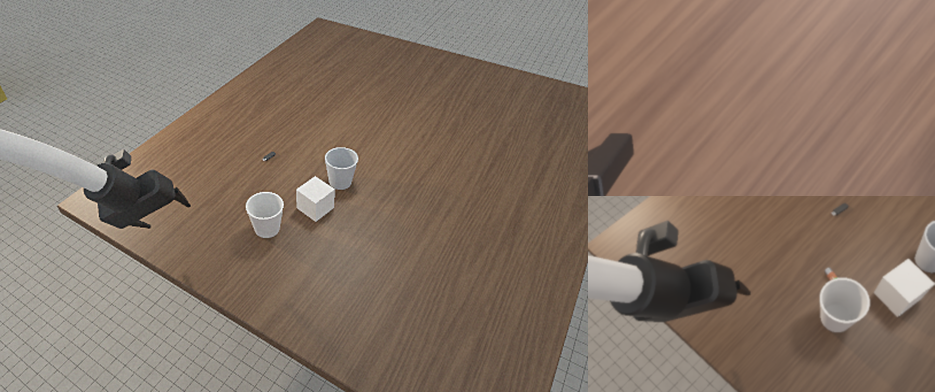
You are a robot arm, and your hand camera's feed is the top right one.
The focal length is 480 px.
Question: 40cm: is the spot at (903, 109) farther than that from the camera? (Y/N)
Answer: N

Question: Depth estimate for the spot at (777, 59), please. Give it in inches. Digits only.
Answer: 9.0

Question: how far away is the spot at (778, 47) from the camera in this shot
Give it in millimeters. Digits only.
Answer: 229

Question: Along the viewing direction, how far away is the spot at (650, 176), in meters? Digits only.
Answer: 0.211

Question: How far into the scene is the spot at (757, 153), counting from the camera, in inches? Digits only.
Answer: 9.0

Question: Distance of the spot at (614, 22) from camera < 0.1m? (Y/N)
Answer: N

